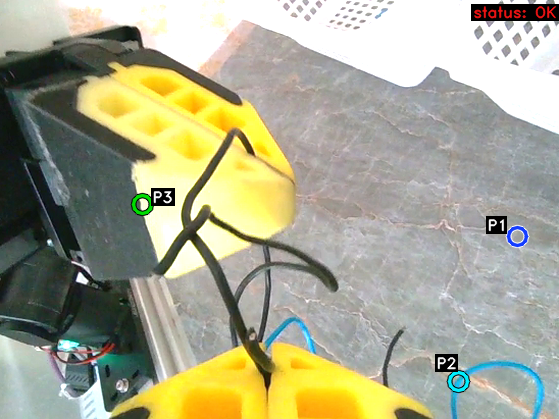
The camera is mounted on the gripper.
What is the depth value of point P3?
3.7 inches

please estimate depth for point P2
9.4 inches

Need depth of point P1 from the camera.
10.2 inches

